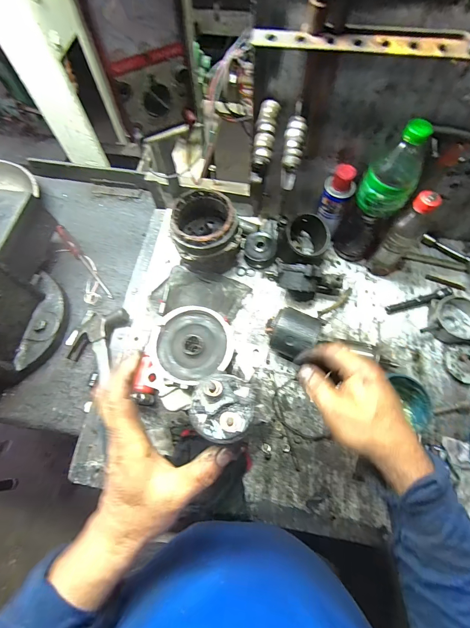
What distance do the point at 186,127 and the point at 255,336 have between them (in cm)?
36.3

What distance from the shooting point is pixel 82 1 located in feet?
0.997

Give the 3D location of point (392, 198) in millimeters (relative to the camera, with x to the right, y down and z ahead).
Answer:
(245, -178, 468)

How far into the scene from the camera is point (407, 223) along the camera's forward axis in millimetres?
497

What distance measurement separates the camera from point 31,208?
0.586m

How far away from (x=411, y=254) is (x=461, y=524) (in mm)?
510

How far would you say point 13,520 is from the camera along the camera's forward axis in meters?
1.291

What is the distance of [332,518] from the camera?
45.9 centimetres

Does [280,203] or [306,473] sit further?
[280,203]

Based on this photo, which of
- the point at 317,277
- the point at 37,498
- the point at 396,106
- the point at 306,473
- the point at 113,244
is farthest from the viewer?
the point at 37,498

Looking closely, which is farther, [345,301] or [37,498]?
[37,498]

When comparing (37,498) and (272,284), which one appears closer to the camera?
(272,284)

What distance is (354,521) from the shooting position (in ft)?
1.499

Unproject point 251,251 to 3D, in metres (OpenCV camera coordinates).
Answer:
(0.033, -0.127, 0.612)

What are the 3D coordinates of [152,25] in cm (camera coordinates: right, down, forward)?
(-9.4, -32.9, 34.7)

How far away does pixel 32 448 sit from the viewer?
1375 mm

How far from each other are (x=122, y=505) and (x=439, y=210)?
0.673 metres

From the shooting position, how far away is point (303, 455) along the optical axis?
0.491 metres

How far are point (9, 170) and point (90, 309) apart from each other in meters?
0.466

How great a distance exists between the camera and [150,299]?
60.1cm

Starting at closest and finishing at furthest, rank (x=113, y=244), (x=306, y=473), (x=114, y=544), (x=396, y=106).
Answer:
1. (x=114, y=544)
2. (x=396, y=106)
3. (x=306, y=473)
4. (x=113, y=244)

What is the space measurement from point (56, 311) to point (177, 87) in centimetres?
45.1

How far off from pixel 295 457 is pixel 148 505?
0.315 metres
